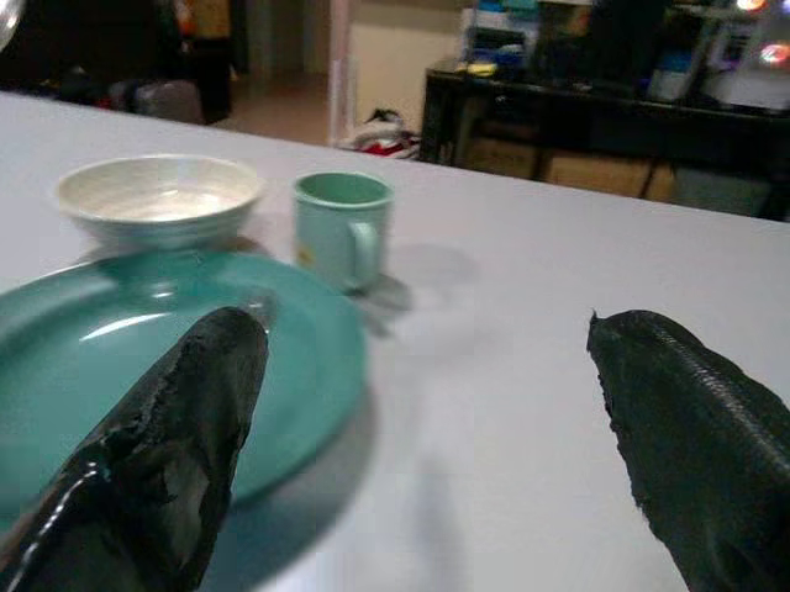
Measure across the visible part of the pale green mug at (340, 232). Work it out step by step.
Actual size: about 7.0 cm
Edge pixels: (294, 232), (386, 232)
Apparent size = 386 - 294 = 92 px
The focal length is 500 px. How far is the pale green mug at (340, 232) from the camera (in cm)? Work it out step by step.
Depth = focal length * actual size / apparent size = 500 * 7.0 / 92 = 38.0 cm
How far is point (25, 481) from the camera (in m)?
0.22
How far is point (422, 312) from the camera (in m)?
0.38
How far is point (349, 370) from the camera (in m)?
0.27
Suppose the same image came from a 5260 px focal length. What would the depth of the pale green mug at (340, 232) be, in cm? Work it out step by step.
Depth = focal length * actual size / apparent size = 5260 * 7.0 / 92 = 400.2 cm
